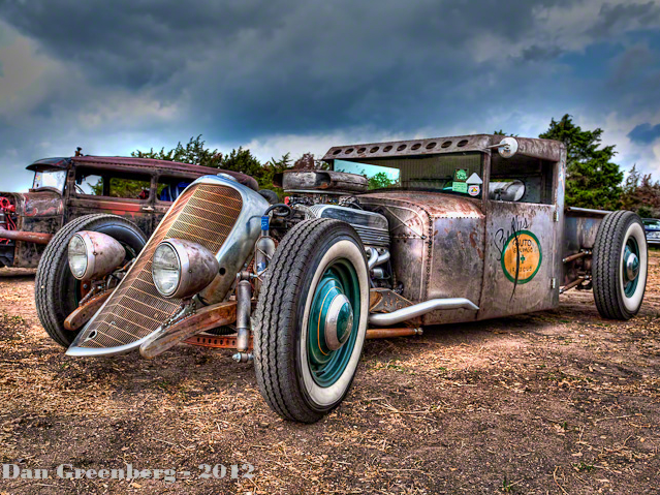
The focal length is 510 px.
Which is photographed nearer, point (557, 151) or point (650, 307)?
point (557, 151)

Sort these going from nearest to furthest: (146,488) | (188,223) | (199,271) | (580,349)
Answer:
(146,488) < (199,271) < (188,223) < (580,349)

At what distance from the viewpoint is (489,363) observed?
11.8 feet

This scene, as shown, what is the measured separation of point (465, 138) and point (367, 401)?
2258mm

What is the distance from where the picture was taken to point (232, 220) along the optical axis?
9.68 feet

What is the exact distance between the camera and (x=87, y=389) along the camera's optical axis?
280cm

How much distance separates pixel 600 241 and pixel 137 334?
14.5 feet

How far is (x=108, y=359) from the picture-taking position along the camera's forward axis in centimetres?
334

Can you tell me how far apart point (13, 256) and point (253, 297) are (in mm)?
6433

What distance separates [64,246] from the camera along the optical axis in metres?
3.26

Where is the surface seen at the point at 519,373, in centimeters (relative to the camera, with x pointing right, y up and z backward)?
(125, -83, -338)

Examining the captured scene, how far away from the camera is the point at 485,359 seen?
3.69 m

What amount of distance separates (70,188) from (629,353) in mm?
7618

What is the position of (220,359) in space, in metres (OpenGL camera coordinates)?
(-0.75, -0.77, -3.47)

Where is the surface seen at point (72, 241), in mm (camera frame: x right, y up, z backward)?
(-1506, 36, -2942)

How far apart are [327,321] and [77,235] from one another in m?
1.61

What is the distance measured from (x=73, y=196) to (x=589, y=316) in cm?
732

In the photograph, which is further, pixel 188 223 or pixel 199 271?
pixel 188 223

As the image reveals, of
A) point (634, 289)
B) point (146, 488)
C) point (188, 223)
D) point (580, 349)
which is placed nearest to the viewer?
point (146, 488)

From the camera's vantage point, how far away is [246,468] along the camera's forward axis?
6.59 feet

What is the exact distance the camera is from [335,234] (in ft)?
8.46

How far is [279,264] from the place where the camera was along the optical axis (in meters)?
2.34

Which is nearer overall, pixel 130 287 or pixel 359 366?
pixel 130 287
